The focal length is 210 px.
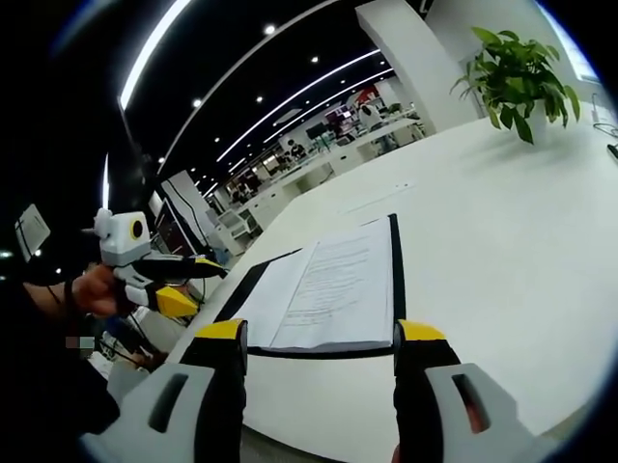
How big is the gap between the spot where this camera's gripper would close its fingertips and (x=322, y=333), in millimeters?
145

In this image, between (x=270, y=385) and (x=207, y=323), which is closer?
(x=270, y=385)

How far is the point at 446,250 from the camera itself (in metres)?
0.259

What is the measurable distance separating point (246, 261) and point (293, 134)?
6.074 m

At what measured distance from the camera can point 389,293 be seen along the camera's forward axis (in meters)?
0.252

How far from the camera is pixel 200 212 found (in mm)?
4171

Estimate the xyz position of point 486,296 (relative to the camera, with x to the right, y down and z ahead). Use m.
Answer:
(0.190, 0.068, 0.163)

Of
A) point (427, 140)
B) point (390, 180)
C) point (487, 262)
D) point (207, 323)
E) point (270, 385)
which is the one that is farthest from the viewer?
point (427, 140)

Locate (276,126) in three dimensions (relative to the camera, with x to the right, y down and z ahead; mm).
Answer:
(-1208, -3322, 5493)

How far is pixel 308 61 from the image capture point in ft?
10.678

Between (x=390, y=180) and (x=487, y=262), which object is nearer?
(x=487, y=262)

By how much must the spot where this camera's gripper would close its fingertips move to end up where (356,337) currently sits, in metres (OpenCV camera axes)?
(0.043, 0.057, 0.091)

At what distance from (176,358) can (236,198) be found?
5.245m

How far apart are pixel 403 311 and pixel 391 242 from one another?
0.516 ft

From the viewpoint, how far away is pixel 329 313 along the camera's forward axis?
0.281 m

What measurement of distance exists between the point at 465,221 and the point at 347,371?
0.965 feet

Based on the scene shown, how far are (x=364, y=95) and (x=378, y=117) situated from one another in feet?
9.471

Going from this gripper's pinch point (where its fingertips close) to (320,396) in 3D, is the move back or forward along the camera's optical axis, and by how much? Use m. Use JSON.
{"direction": "forward", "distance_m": 0.053}

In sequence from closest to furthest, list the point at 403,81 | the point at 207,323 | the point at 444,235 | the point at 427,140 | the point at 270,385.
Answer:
1. the point at 270,385
2. the point at 444,235
3. the point at 207,323
4. the point at 427,140
5. the point at 403,81

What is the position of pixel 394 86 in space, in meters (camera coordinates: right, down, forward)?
(2.679, -5.154, 5.245)

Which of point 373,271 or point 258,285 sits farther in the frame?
point 258,285

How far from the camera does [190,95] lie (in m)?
2.266

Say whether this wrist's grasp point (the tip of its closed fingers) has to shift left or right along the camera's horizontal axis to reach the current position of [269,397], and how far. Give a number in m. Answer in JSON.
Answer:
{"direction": "left", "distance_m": 0.066}

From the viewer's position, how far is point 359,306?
260 millimetres

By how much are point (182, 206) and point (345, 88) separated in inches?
229.97

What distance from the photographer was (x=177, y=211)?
589 mm

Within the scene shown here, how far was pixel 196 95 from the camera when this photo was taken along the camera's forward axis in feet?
7.598
